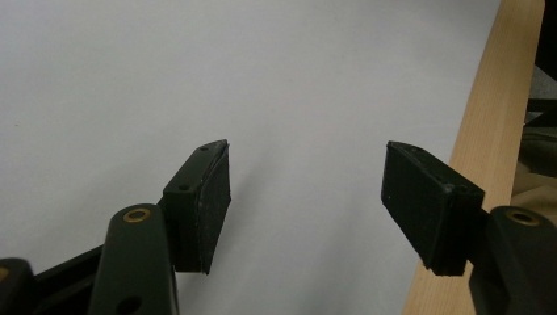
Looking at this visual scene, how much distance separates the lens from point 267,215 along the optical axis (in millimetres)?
153

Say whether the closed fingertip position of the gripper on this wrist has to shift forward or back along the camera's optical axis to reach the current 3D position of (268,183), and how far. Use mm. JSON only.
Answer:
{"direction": "forward", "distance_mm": 47}

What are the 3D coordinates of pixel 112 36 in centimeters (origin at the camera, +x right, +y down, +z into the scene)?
(-9.5, -7.0, 16.2)

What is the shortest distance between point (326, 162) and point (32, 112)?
15.5 centimetres

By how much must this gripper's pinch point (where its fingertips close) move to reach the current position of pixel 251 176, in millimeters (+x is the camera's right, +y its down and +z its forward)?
(-25, 8, 46)

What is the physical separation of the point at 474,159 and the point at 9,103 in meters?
0.306

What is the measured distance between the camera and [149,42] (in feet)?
0.546

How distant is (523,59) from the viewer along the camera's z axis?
0.291 metres

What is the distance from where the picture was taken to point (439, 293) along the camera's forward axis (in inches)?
7.16

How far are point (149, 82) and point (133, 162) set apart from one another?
47 millimetres

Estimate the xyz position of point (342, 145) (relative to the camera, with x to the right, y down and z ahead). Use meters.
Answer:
(0.040, -0.008, 0.179)

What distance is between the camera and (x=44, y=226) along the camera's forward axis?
0.412 ft

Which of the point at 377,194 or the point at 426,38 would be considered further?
the point at 426,38

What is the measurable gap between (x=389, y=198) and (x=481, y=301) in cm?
4.3

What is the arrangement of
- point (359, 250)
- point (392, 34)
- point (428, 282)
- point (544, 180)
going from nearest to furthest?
point (359, 250) → point (428, 282) → point (392, 34) → point (544, 180)

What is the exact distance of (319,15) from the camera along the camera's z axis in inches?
8.26

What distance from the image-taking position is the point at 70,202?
0.429ft

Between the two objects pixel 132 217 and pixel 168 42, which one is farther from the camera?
pixel 168 42

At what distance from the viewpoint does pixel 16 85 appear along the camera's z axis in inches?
5.52

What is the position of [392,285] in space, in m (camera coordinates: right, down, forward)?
(0.064, 0.072, 0.159)

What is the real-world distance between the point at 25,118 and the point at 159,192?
0.073m

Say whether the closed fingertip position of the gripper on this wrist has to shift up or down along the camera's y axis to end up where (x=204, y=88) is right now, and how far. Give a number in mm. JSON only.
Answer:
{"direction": "up", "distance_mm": 42}

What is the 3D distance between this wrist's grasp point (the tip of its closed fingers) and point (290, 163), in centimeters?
5.5

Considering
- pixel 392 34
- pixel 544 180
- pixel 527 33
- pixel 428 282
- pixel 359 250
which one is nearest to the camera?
pixel 359 250

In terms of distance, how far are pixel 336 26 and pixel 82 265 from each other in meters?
0.210

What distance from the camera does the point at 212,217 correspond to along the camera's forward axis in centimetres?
8.3

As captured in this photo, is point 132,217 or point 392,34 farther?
point 392,34
